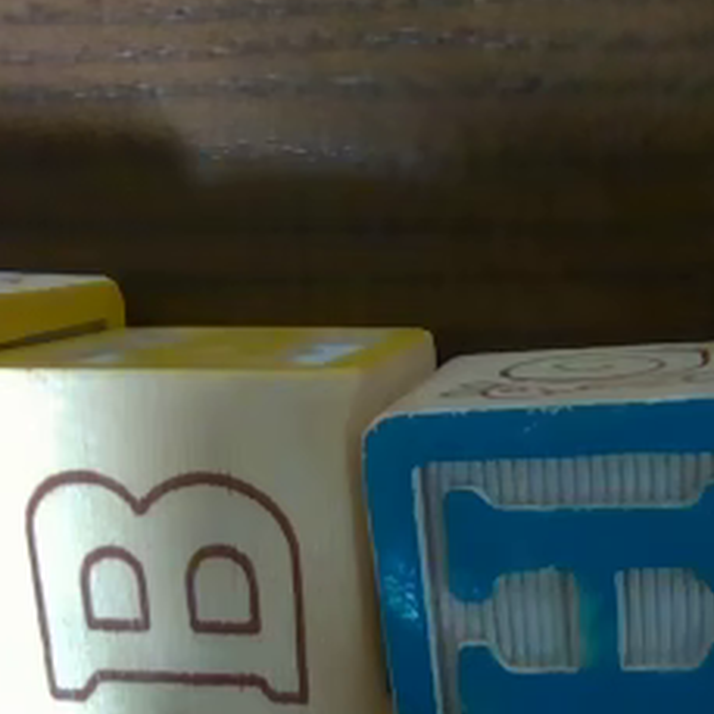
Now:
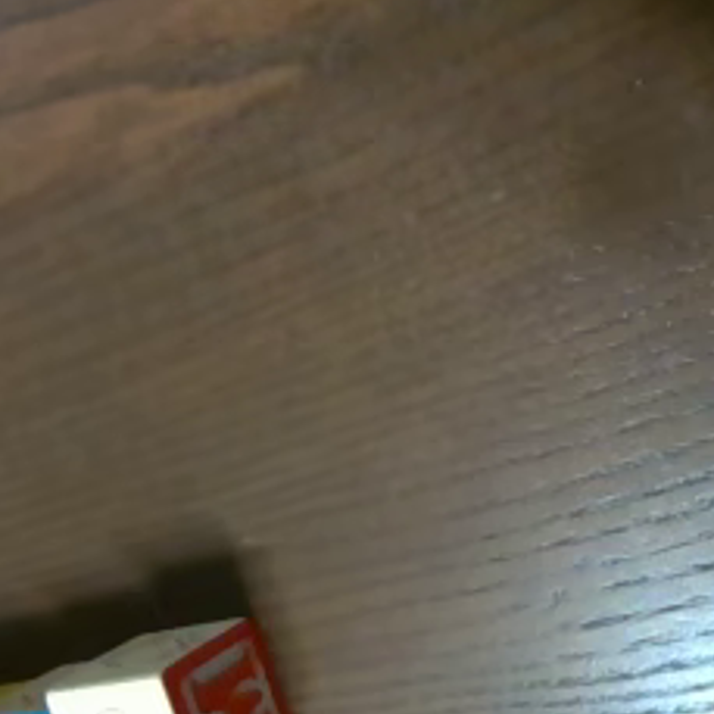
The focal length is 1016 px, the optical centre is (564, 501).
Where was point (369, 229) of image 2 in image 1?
out of view
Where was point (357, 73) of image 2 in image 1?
out of view
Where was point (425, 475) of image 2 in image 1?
out of view
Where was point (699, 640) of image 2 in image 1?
out of view
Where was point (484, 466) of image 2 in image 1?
out of view
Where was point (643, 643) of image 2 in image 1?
out of view
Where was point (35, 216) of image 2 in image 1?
out of view
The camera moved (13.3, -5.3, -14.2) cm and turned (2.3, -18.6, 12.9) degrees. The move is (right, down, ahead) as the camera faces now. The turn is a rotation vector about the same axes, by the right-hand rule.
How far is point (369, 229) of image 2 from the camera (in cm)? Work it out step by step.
Same point in image 1: out of view, so can't triangulate
Depth ≈ 18.1 cm
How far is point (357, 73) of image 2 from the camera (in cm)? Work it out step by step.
Same point in image 1: out of view, so can't triangulate
Depth ≈ 17.5 cm
